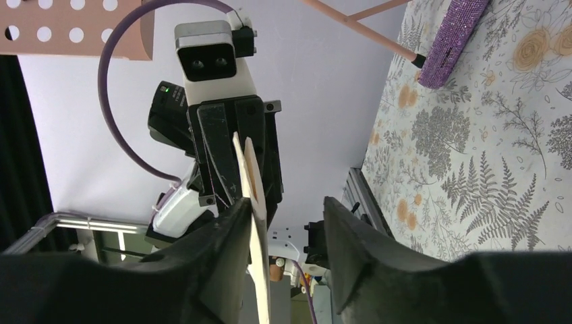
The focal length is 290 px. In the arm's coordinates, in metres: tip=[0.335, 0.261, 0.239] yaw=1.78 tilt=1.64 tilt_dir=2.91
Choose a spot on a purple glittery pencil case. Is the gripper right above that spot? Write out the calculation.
Purple glittery pencil case: pixel (434, 65)
Where the gripper would land: right of the image
Offset right in the image ≈ 0.063 m, ignoring height (the point only appears left of the landing spot because of the viewpoint)
Offset up in the image ≈ 0.302 m
Image right, in the arm's axes = (cos(yaw), sin(yaw)) = (cos(1.78), sin(1.78)) = (-0.208, 0.978)
Image up, in the arm's axes = (-sin(yaw), cos(yaw)) = (-0.978, -0.208)
Move = offset right × image right + offset up × image up = 0.063 × (-0.208, 0.978) + 0.302 × (-0.978, -0.208) = (-0.308, -0.001) m
Target = tip + move = (0.335, 0.261) + (-0.308, -0.001) = (0.027, 0.260) m
Length of the move = √((-0.308)² + (-0.001)²) = 0.308 m
Lined up (within 0.02 m)? 0.308 ≥ 0.02, so no
